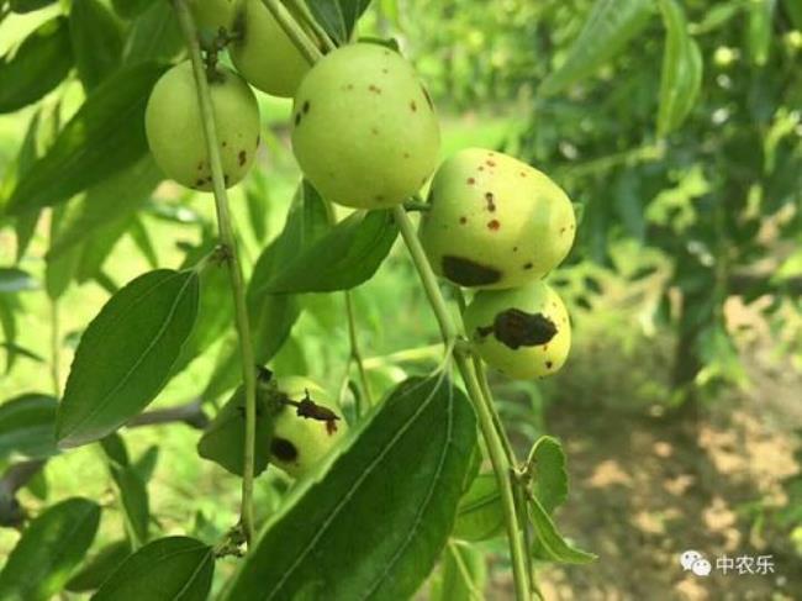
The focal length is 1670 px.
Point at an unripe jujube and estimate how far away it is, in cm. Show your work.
Pixel: (364, 127)
Opposite edges: (347, 46), (383, 206)
Size in pixels = √((383 - 347)² + (206 - 46)²) = 164 px
Actual size ≈ 2.9 cm
Depth = focal length · actual size / size in pixels = 1670 · 2.9 / 164 = 29.5 cm
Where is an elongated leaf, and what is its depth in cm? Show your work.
Pixel: (265, 302)
Opposite edges: (216, 396), (315, 191)
Size in pixels = √((315 - 216)² + (396 - 191)²) = 228 px
Actual size ≈ 5.6 cm
Depth = focal length · actual size / size in pixels = 1670 · 5.6 / 228 = 41.0 cm
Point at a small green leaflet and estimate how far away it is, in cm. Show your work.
Pixel: (127, 354)
Opposite edges: (63, 447), (190, 270)
Size in pixels = √((190 - 63)² + (447 - 270)²) = 218 px
Actual size ≈ 4.4 cm
Depth = focal length · actual size / size in pixels = 1670 · 4.4 / 218 = 33.7 cm
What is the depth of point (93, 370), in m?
0.333
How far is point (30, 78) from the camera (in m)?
0.446
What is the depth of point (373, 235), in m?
0.355
